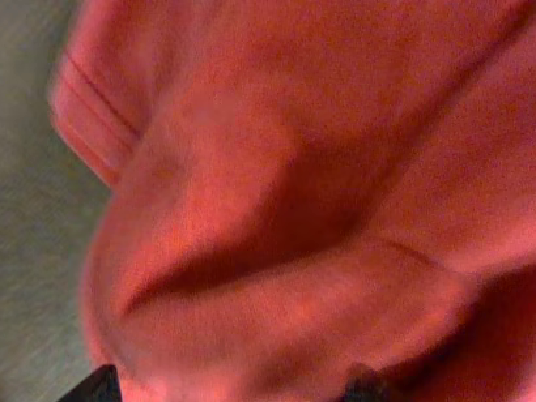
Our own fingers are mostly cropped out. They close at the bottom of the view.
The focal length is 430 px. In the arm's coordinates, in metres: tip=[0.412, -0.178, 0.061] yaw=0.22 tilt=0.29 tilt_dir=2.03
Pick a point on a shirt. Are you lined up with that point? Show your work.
Shirt: pixel (341, 235)
Going straight down, the gripper lands at: (242, 318)
Error right in the image ≈ 0.033 m
Error up in the image ≈ 0.025 m
Image right, in the arm's axes = (cos(yaw), sin(yaw)) = (cos(0.22), sin(0.22)) = (0.976, 0.218)
Image up, in the arm's axes = (-sin(yaw), cos(yaw)) = (-0.218, 0.976)
Move = error right × image right + error up × image up = 0.033 × (0.976, 0.218) + 0.025 × (-0.218, 0.976) = (0.027, 0.032) m
New position = tip + move = (0.412, -0.178) + (0.027, 0.032) = (0.439, -0.146) m
Length of the move = √(0.027² + 0.032²) = 0.042 m
Lined up (within 0.02 m)? 0.042 ≥ 0.02, so no
